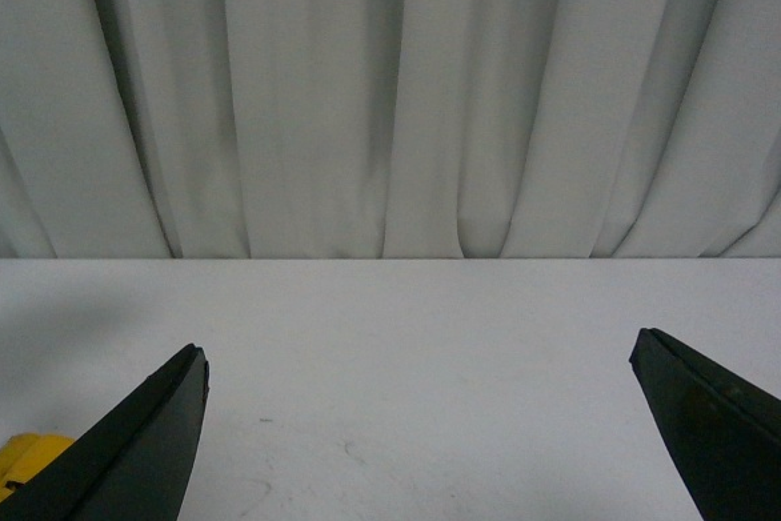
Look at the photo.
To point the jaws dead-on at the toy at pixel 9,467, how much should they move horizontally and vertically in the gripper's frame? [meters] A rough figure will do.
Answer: Move the gripper 0.24 meters left and 0.24 meters down.
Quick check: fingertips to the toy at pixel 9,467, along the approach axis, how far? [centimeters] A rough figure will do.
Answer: 14 centimeters forward.
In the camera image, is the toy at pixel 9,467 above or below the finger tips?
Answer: The toy at pixel 9,467 appears below the finger tips in the camera image.
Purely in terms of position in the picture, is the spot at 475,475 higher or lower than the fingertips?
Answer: In the picture, the spot at 475,475 appears lower than the fingertips.
